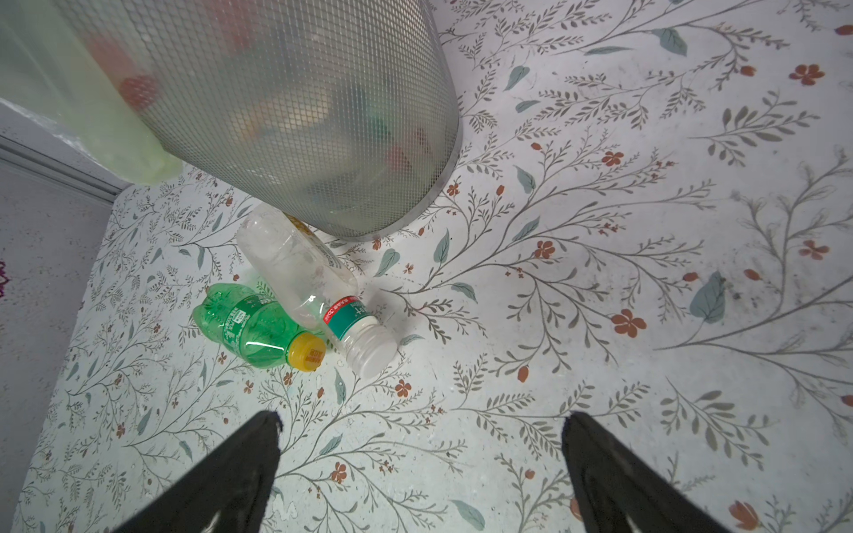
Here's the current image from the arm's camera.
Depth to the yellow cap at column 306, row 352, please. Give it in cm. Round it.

26 centimeters.

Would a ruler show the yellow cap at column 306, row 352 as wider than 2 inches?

No.

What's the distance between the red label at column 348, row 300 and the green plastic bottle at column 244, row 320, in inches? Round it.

4 inches.

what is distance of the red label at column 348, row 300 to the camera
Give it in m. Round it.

0.26 meters.

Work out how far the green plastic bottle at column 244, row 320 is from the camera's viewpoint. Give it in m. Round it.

0.28 meters.

